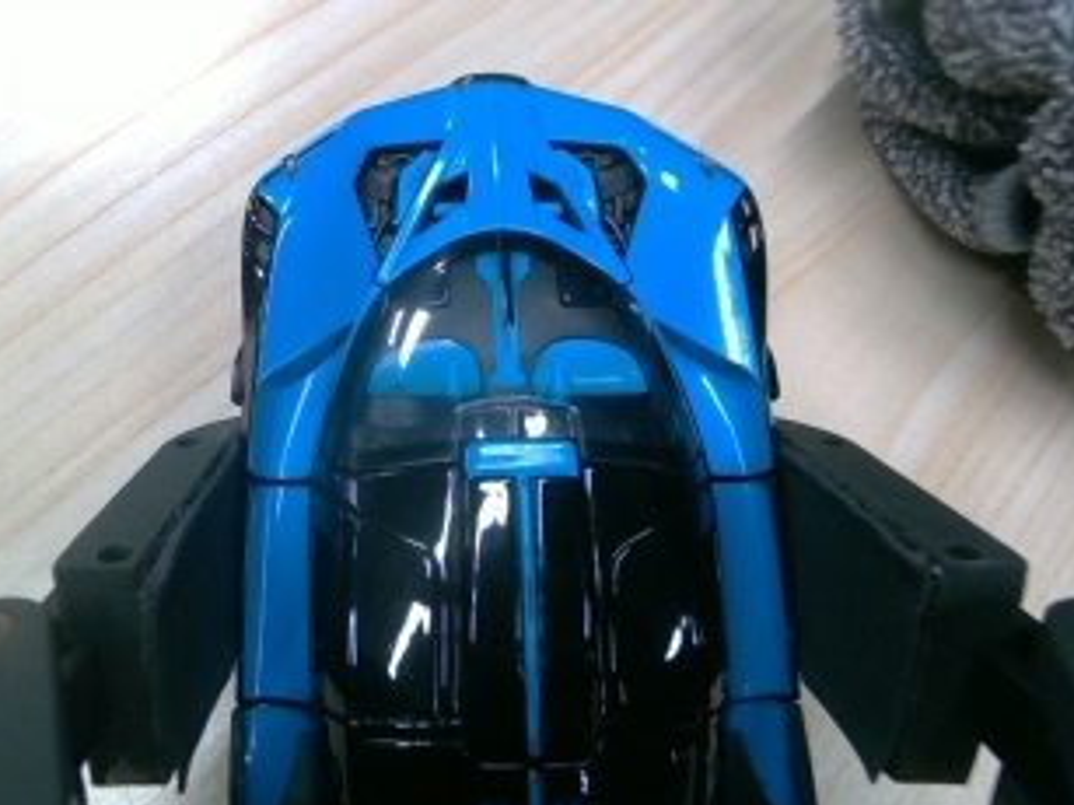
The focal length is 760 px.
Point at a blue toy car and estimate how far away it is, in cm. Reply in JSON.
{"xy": [516, 677], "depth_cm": 7.0}
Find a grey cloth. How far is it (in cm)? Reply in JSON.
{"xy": [1012, 92], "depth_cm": 10.8}
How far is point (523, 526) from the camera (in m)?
0.073
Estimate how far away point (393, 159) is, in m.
0.091
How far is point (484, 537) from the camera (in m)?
0.073
